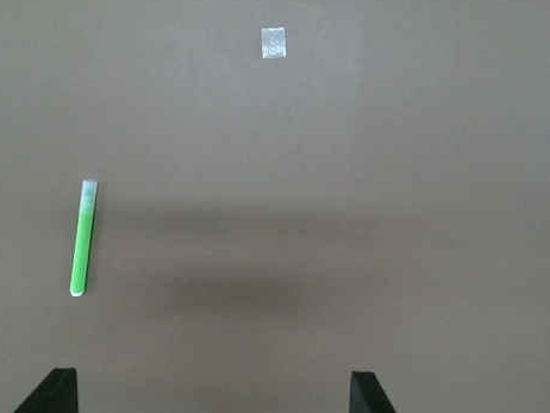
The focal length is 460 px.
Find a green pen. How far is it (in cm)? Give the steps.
Position in the image: (80, 263)
Opposite edges: (76, 296), (90, 180)
Size in pixels = sqrt((90 - 76)**2 + (296 - 180)**2) = 117 px
True size ~ 13.3 cm
Distance from the camera = focal length * true size / size in pixels = 460 * 13.3 / 117 = 52.3 cm
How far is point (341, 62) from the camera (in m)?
0.474
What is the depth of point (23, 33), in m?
0.476
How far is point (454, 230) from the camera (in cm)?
50.3
